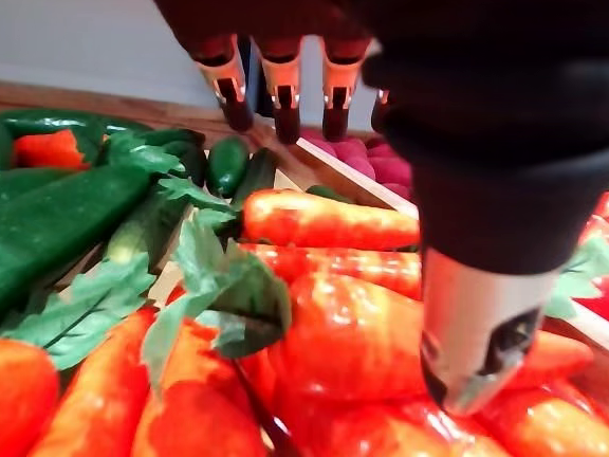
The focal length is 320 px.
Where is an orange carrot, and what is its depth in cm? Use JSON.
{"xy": [96, 419], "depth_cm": 9.5}
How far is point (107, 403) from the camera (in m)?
0.100
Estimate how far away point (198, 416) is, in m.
0.103
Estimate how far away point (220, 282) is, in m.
0.105
